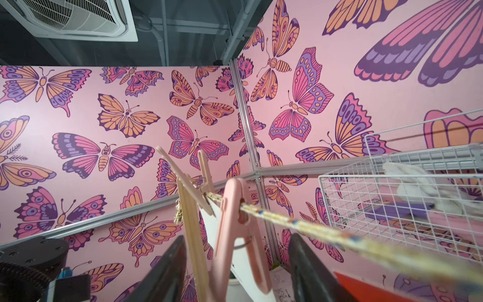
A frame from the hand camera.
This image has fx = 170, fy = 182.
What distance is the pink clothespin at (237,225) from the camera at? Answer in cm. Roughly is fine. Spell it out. Nine centimetres.
